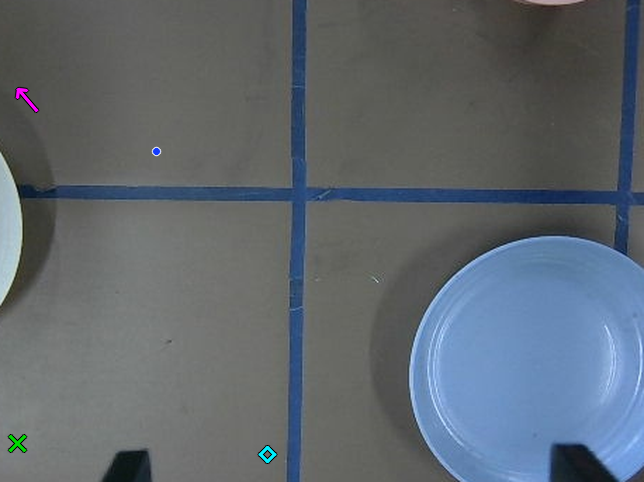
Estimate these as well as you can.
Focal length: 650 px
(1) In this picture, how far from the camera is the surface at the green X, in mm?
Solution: It's 482 millimetres away.
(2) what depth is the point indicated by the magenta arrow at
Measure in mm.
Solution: Somewhere near 453 millimetres.
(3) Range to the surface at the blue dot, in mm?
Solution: The depth is 463 millimetres.
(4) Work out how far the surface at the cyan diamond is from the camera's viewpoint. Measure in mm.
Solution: Roughly 494 millimetres from the viewpoint.
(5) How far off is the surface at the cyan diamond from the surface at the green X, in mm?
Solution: It's about 187 millimetres.
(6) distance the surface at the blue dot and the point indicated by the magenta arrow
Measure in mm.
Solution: Estimated: 106 millimetres.
